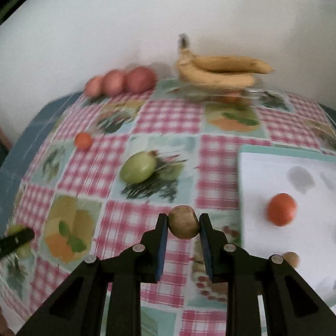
Depth-wise, how much farther is the white tray at <311, 232> than the small brown fruit at <183, 224>? Roughly is fine. Answer: 3 cm
What's the camera depth reading for the surface at <232, 51>? Roughly is fine. Answer: 31 cm
Depth to the orange fruit at <83, 140>, please. Roughly is fine. Answer: 27 cm
Say how far the white tray at <311, 232> is from the small brown fruit at <183, 224>. Roughly is fine. Answer: 19 cm
For this image, determine the depth of the surface at <184, 85>. Roughly is fine. Answer: 28 cm
